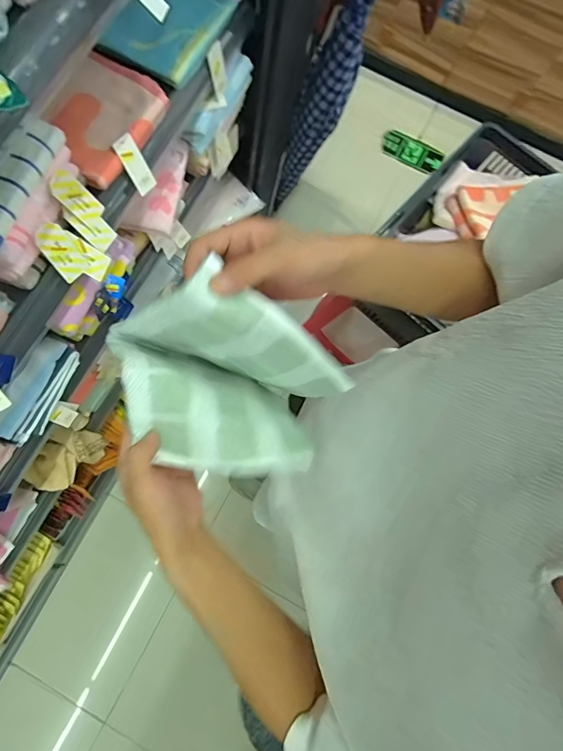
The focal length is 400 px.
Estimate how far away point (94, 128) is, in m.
0.57
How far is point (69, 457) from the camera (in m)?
1.00
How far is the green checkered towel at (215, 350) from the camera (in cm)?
35.2
